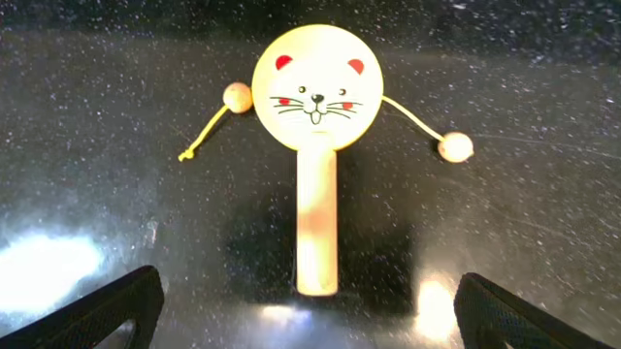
Query: For the cat-faced wooden rattle drum seen at [317, 102], give the up-or-down offset from the gripper's boresight in the wrist image.
Result: 1.6 inches up
Query: Along the approach direction, how far must the gripper still advance to reach the cat-faced wooden rattle drum seen at [317, 102]?
Result: 1.9 inches
